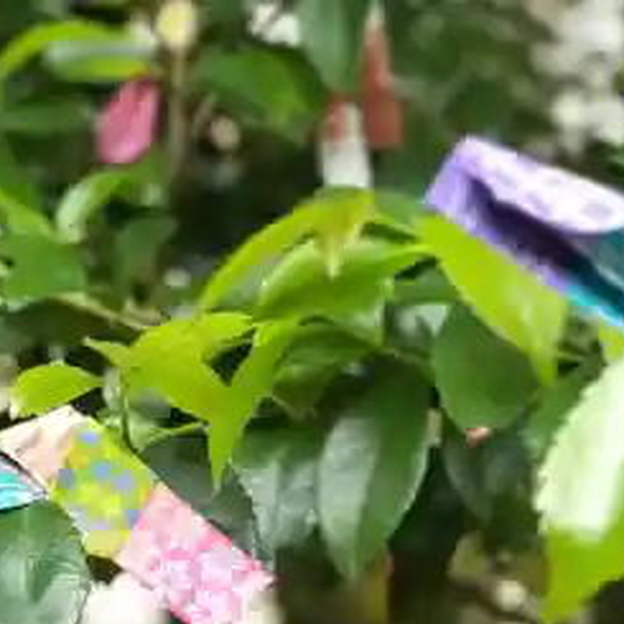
> how wide would u say the pink floral paper strip at column 192, row 566 is
(Unit: metres) A rough figure will do. Answer in JSON.
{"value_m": 0.02}
> What's the distance from my viewpoint to the colorful paper fortune slip at column 92, row 505? (Unit: metres) A rough figure will do. Answer in JSON.
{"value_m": 0.60}
> What is the direct line distance between the pink floral paper strip at column 192, row 566 and the purple patterned paper at column 531, row 207? (Unit: metres) A rough figure will do. Answer in JSON.
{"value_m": 0.12}
> what depth is the purple patterned paper at column 531, row 207 at
(Unit: metres) A rough figure will do. Answer in JSON.
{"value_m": 0.55}
